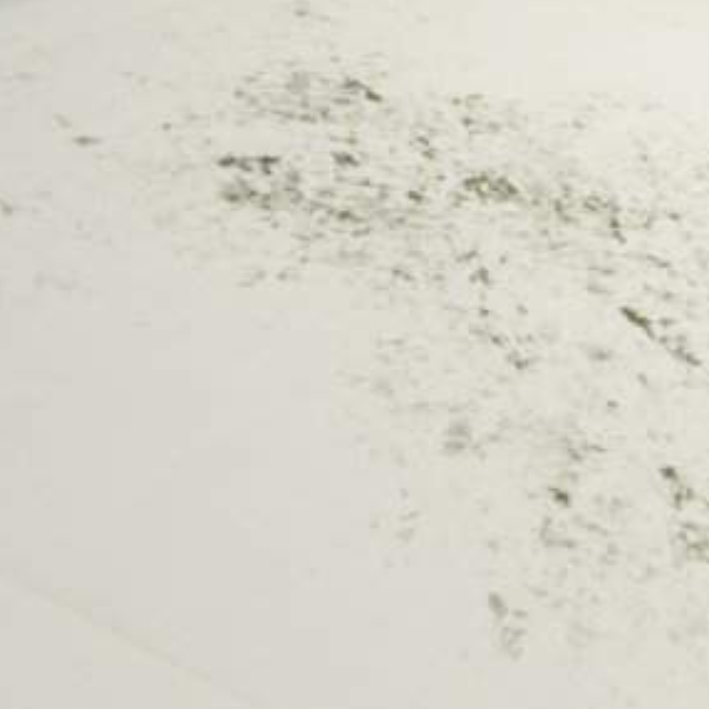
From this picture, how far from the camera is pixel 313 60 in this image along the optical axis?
3.47 m

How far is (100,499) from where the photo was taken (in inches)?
64.9

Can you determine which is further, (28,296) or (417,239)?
(417,239)

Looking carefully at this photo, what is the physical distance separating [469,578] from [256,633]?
0.43 meters

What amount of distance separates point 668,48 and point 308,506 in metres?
3.99

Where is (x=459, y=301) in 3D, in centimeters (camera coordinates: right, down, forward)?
(32, -16, 230)

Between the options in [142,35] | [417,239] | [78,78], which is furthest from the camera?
[142,35]

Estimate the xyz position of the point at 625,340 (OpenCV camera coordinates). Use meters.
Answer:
(0.80, -0.04, 2.25)

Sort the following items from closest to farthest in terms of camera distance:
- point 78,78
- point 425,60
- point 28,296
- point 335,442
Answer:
point 335,442, point 28,296, point 78,78, point 425,60

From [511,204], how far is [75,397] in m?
1.61

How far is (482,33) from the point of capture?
410cm

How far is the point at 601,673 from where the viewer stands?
1.49m

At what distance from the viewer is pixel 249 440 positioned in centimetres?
182

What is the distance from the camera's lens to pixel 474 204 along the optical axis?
2.73 meters

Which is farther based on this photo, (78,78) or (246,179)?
(78,78)

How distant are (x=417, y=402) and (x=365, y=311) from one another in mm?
366

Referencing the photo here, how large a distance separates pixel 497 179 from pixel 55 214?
1.49m

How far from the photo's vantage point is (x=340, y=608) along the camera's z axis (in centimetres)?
153

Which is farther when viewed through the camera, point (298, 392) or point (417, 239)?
point (417, 239)

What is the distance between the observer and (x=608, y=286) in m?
2.46

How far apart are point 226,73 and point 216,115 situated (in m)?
0.40

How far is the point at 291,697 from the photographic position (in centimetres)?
139

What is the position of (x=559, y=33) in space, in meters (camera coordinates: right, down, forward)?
(1.18, -1.85, 4.35)
